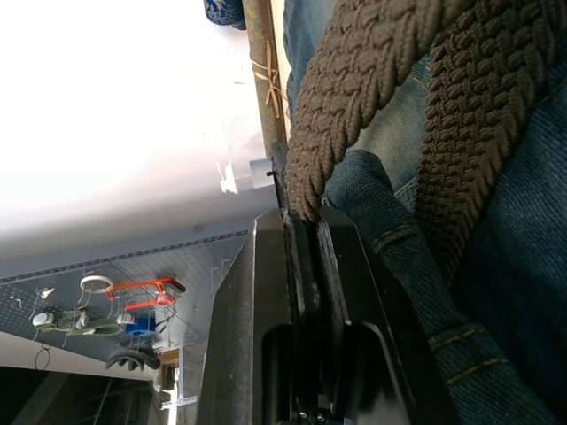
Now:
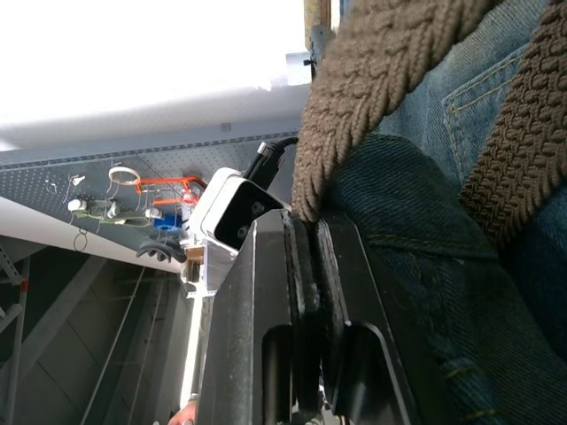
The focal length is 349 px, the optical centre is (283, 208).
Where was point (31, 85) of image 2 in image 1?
[5, 204]
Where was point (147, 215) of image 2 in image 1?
[119, 322]
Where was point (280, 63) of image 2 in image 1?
[245, 168]
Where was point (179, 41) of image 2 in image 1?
[152, 156]
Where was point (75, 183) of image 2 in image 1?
[43, 296]
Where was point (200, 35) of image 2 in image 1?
[171, 151]
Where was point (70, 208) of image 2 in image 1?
[35, 323]
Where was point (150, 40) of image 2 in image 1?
[125, 157]
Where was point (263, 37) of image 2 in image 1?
[228, 148]
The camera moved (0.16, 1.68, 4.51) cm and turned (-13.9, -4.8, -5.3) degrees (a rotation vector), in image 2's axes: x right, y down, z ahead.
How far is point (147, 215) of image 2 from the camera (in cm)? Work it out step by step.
In image 1: (119, 322)
Lens distortion: small
Corrected for the turn = (119, 322) rotated by (13.9, 4.8, 5.3) degrees = (154, 218)
Shift in x = 154 − 147 = 7 px, too small to triangulate
Estimated depth ≈ 117.5 cm
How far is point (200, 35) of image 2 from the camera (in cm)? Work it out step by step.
In image 1: (171, 151)
Lens distortion: small
Corrected for the turn = (171, 151) rotated by (13.9, 4.8, 5.3) degrees = (205, 52)
Shift in y = 52 − 35 = 17 px
Pixels from centre = 52 − 208 = -156 px
Depth = (focal length × move down − pixels from centre × move ahead) / shift = (349 × 1.68 − (-156) × 4.51) / 17 = (586.32 − (-703.56)) / 17 = 1289.88 / 17 = 75.9 cm
